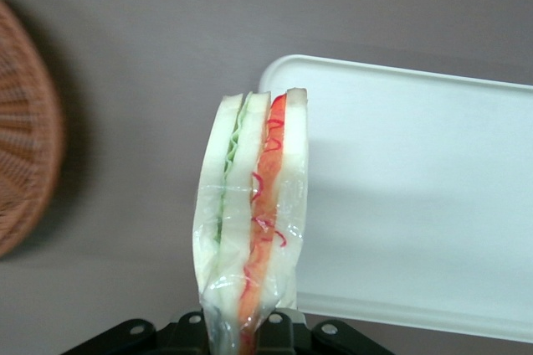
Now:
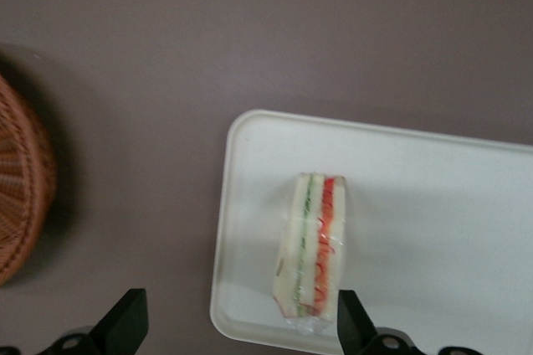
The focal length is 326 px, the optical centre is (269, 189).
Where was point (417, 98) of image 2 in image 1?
[462, 43]
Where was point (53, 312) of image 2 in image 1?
[62, 286]
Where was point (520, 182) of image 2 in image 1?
out of view
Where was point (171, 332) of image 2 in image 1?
[195, 304]
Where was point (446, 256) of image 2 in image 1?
[487, 212]
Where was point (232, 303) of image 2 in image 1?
hidden
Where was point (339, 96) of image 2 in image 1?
[380, 41]
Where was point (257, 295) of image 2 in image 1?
hidden
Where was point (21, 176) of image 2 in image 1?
[27, 132]
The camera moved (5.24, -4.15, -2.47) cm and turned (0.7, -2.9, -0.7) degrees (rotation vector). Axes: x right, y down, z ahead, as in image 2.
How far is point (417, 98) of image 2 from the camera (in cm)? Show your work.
Match in image 1: (462, 43)
Lens distortion: small
Corrected for the turn = (462, 43) rotated by (-0.7, 2.9, 0.7) degrees = (486, 46)
Parallax in x = 486 - 417 = 69 px
Pixels from centre = 486 - 269 = 217 px
Depth = (focal length * move right - pixels from centre * move ahead) / parallax = (326 * 5.24 - 217 * (-2.47)) / 69 = (1708.24 - (-535.99)) / 69 = 2244.23 / 69 = 32.5 cm
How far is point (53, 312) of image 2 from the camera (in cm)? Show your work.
Match in image 1: (62, 286)
Lens distortion: small
Corrected for the turn = (62, 286) rotated by (-0.7, 2.9, 0.7) degrees = (83, 285)
Parallax in x = 83 - 53 = 30 px
Pixels from centre = 83 - 269 = -186 px
Depth = (focal length * move right - pixels from centre * move ahead) / parallax = (326 * 5.24 - (-186) * (-2.47)) / 30 = (1708.24 - 459.42) / 30 = 1248.82 / 30 = 41.6 cm
